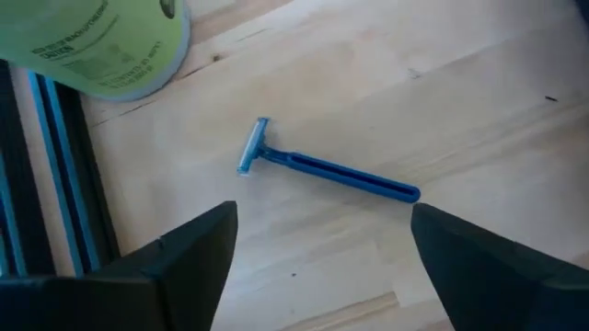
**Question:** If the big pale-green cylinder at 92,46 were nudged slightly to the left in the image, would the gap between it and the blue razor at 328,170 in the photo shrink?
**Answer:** no

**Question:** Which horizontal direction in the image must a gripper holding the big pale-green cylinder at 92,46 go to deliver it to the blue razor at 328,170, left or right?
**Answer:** right

